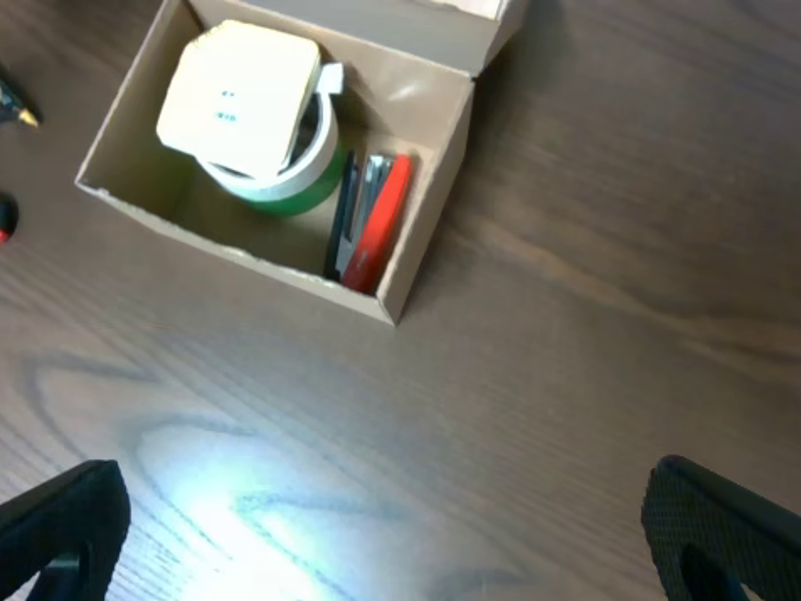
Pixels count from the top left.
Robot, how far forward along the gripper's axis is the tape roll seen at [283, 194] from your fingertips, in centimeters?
26.4 cm

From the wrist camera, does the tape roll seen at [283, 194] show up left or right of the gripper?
Left

